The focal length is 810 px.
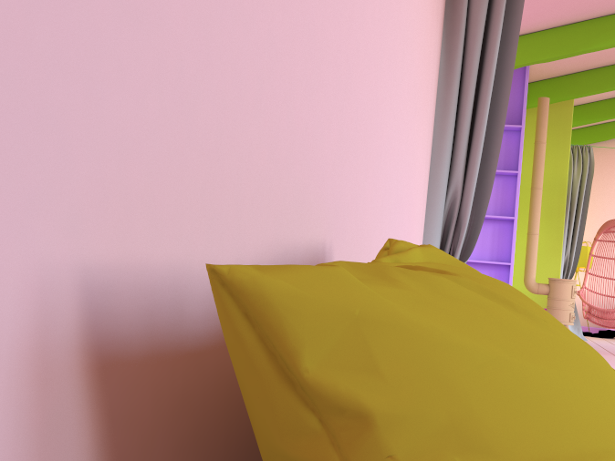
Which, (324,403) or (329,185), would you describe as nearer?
(324,403)

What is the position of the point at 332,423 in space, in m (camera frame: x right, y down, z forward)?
(0.02, 0.15, 0.63)

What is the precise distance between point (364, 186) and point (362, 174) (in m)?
0.05

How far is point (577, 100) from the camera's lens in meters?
10.9

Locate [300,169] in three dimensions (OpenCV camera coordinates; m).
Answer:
(-0.01, -0.10, 1.37)

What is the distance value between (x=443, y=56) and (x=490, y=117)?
377 millimetres

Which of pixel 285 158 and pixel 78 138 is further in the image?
pixel 285 158

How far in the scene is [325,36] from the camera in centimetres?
147

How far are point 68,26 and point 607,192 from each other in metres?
13.6

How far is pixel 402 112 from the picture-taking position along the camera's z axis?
2653mm

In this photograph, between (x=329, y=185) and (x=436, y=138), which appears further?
(x=436, y=138)

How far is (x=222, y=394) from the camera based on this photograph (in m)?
1.05

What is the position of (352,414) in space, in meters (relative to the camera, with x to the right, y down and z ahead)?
(0.04, 0.14, 0.62)

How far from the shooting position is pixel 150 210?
791 millimetres

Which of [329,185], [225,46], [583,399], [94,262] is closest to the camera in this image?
[94,262]

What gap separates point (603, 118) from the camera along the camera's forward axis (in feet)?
36.7

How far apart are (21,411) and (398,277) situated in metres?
0.36

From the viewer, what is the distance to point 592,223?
1322 centimetres

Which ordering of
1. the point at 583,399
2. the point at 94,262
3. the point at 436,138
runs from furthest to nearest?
the point at 436,138, the point at 583,399, the point at 94,262

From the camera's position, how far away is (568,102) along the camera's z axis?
1027 centimetres

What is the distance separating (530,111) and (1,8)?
1039 cm

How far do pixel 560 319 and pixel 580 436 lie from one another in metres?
8.37

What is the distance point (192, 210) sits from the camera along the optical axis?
90 centimetres
